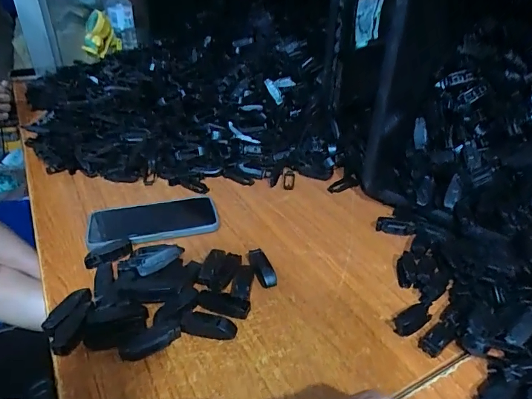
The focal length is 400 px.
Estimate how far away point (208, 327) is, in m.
0.387
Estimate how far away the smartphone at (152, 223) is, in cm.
53.0
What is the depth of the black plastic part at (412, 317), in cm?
40.7
